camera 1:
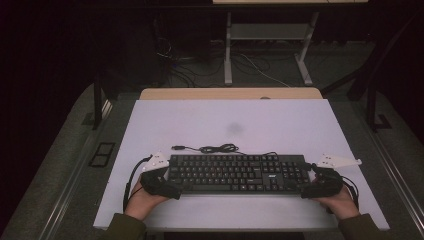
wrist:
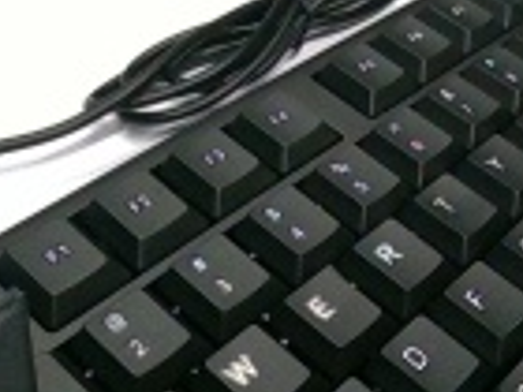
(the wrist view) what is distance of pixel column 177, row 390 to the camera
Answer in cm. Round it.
13 centimetres
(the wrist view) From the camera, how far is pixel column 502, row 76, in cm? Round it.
19 centimetres
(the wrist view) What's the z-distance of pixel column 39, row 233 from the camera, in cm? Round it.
15 centimetres
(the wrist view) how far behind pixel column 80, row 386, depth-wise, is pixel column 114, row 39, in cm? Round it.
10 centimetres
